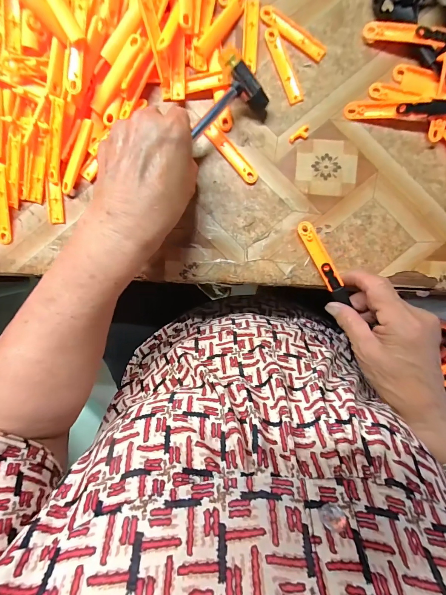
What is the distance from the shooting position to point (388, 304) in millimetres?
252

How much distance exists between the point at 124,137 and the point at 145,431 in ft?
0.685

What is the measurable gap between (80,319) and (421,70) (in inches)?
15.61

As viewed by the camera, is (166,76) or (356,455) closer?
(356,455)

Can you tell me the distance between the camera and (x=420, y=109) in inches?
11.05

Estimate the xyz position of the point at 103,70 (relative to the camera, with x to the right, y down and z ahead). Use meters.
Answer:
(-0.114, -0.216, 0.278)

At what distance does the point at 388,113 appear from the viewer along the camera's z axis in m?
0.288

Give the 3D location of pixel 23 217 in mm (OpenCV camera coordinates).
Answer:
(-210, -84, 307)

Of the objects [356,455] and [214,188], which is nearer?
[356,455]

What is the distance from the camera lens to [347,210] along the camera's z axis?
306 millimetres

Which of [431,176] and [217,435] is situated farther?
[431,176]

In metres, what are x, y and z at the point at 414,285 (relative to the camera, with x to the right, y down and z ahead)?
(0.205, -0.013, 0.312)

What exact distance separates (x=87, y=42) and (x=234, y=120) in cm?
14.6

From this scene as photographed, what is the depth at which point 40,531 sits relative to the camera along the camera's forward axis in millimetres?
151

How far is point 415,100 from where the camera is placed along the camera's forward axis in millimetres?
285

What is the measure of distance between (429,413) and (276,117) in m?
0.314

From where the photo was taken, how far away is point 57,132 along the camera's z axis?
0.926 ft

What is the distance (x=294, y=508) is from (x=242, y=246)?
22.4cm

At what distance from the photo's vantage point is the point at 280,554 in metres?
0.139

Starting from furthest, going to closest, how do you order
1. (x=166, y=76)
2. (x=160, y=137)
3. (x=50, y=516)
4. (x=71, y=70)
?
(x=166, y=76) → (x=71, y=70) → (x=160, y=137) → (x=50, y=516)

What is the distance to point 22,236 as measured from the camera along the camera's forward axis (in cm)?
30.9

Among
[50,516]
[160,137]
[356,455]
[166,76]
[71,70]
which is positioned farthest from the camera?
[166,76]

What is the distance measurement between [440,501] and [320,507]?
85mm
